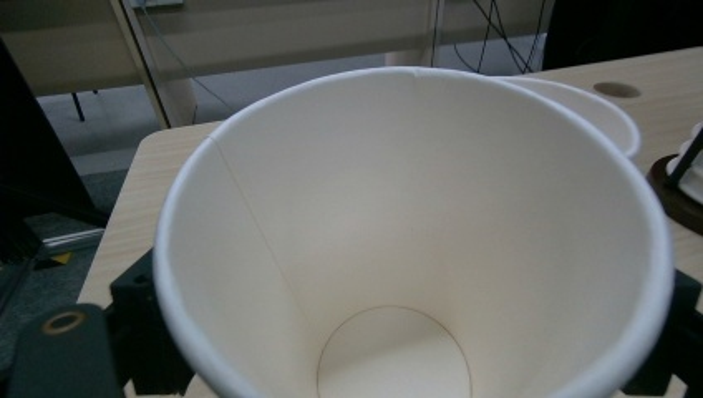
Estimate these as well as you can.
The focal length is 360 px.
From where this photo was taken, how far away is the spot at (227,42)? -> Around 1.49 m
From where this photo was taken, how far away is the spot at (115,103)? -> Around 2.12 m
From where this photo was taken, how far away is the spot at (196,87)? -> Around 1.76 m
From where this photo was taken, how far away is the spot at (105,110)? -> Around 2.05 m
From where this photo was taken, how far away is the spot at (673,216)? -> Around 0.25 m
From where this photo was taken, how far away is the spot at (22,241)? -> Around 1.06 m
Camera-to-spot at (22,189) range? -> Around 1.00 m
